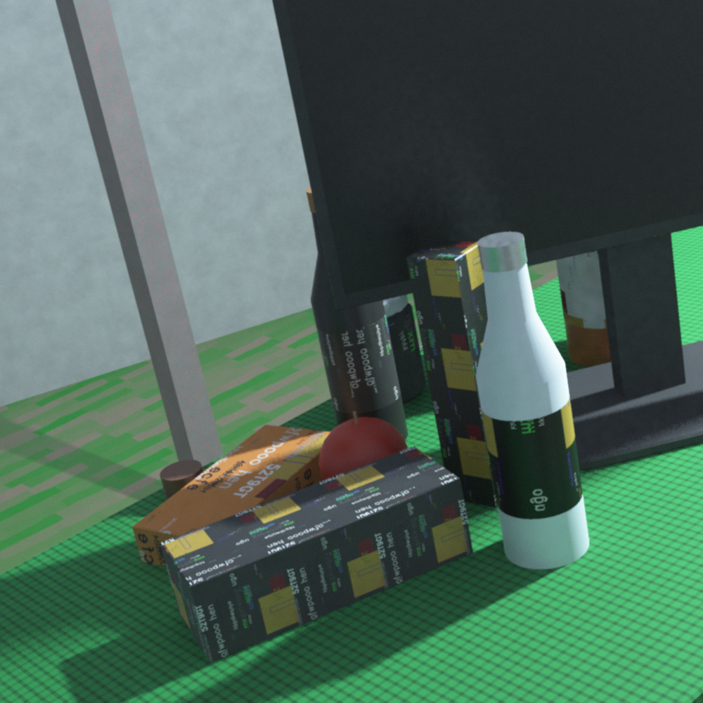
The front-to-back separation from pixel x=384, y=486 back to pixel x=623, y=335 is 6.1 in.
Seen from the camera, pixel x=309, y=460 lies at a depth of 40.4 in.
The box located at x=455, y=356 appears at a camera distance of 36.5 in.
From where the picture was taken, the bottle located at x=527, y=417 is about 32.7 in away.
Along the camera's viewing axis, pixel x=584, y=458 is 39.0 in out.
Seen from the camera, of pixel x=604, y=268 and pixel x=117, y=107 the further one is pixel x=117, y=107.
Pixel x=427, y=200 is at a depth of 38.5 in.
